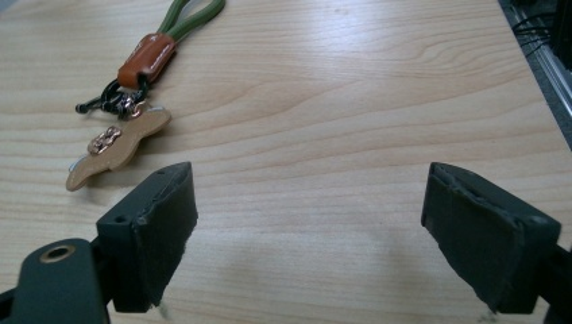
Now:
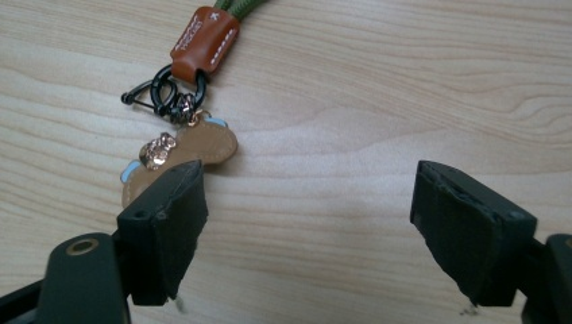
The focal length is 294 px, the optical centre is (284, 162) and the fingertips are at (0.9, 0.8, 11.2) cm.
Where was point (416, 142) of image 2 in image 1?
[337, 95]
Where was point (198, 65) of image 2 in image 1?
[138, 70]
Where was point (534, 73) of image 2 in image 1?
[429, 29]
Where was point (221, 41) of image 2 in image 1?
[159, 53]
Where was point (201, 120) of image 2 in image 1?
[143, 112]
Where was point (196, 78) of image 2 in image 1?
[138, 82]
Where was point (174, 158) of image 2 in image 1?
[118, 143]
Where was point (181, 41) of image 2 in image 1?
[127, 60]
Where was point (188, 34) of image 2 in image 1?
[133, 54]
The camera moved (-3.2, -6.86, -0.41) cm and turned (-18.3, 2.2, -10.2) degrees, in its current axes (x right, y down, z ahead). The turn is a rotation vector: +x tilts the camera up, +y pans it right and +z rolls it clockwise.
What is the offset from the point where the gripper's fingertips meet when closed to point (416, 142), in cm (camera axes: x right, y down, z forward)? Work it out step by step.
In image 1: (337, 95)
Lens distortion: small
Corrected for the turn = (337, 95) rotated by (18.3, -2.2, 10.2) degrees = (353, -3)
Shift in y = -3 - 142 = -145 px
Pixels from centre = -3 - 162 = -165 px
Depth = (focal length · move down - pixels from centre · move ahead) / shift = (294 · (-6.86) - (-165) · (-0.41)) / (-145) = (-2016.84 - 67.65) / (-145) = -2084.49 / (-145) = 14.4 cm
Right of the camera = (x - centre x) · depth / focal length = (416 - 284) · 14.4 / 294 = 6.5 cm
Down from the camera = (y - centre y) · depth / focal length = (142 - 162) · 14.4 / 294 = -1.0 cm
From the fingertips = (right, down, depth) - fingertips = (6.5, -1.0, 14.4) - (0.9, 0.8, 11.2) = (5.6, -1.8, 3.2) cm
If I closed now, would that point be between the fingertips? no
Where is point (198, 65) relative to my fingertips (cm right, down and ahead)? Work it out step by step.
In image 1: (138, 70)
Lens distortion: small
Corrected for the turn = (138, 70) rotated by (18.3, -2.2, 10.2) degrees = (126, -86)
Shift in y = -86 - 65 = -151 px
Pixels from centre = -86 - 162 = -248 px
Depth = (focal length · move down - pixels from centre · move ahead) / shift = (294 · (-6.86) - (-248) · (-0.41)) / (-151) = (-2016.84 - 101.68) / (-151) = -2118.52 / (-151) = 14.0 cm
Right of the camera = (x - centre x) · depth / focal length = (198 - 284) · 14.0 / 294 = -4.1 cm
Down from the camera = (y - centre y) · depth / focal length = (65 - 162) · 14.0 / 294 = -4.6 cm
From the fingertips = (right, down, depth) - fingertips = (-4.1, -4.6, 14.0) - (0.9, 0.8, 11.2) = (-5.0, -5.4, 2.8) cm
If I closed now, would that point be between the fingertips? no
